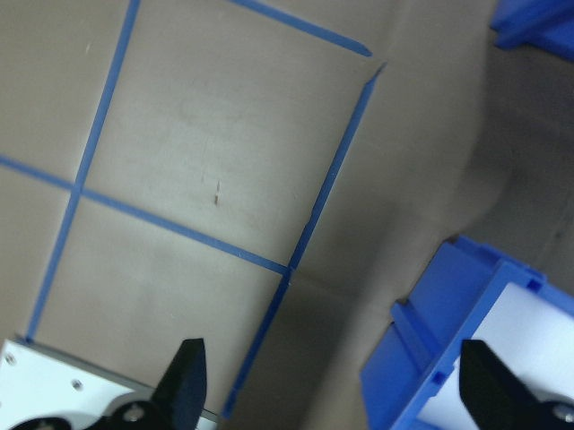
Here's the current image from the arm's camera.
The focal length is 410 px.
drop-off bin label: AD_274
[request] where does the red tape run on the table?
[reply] the tape is blue, not red
[request] Could you estimate how far the spot at pixel (220, 80) is from the camera in inches?
[reply] approx. 16.3 inches
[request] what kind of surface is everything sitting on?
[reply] it's a flat, slightly shiny grey-brown surface.
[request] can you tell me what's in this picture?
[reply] a gripper's view of a dull grey-brown surface marked with a grid of blue lines, with blue plastic containers on the right and a pale metal piece with holes at the bottom left.
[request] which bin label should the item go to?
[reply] AD_274
